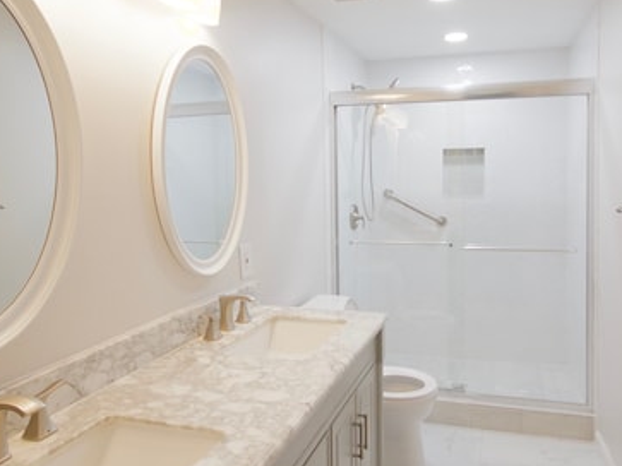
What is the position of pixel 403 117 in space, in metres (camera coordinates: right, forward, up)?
(0.63, 3.25, 0.78)

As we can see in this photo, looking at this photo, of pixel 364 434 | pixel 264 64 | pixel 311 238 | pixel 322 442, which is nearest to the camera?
pixel 322 442

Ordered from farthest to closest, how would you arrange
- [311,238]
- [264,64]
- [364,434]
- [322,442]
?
[311,238], [264,64], [364,434], [322,442]

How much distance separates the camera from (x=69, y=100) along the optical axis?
1.26m

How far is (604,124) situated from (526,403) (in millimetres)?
1644

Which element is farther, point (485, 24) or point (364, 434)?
point (485, 24)

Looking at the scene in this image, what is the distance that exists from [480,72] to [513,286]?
5.42 ft

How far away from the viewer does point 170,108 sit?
1.61m

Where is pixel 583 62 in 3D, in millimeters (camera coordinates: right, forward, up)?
(1681, 2838, 1049)

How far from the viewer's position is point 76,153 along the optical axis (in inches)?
50.4

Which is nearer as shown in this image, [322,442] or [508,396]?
[322,442]

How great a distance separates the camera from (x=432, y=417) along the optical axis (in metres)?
3.04

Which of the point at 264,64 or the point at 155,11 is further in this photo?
the point at 264,64

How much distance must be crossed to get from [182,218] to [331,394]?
0.75 m

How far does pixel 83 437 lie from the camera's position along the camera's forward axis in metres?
1.15

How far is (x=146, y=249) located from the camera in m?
1.55

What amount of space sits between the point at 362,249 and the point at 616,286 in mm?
1567

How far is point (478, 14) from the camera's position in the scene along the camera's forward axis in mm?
2648

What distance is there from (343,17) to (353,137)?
0.80 m

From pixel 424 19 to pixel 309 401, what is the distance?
2316mm

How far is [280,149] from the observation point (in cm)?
244

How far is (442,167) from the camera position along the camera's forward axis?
3.23m

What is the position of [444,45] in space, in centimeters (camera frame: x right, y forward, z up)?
(95, 334, 133)
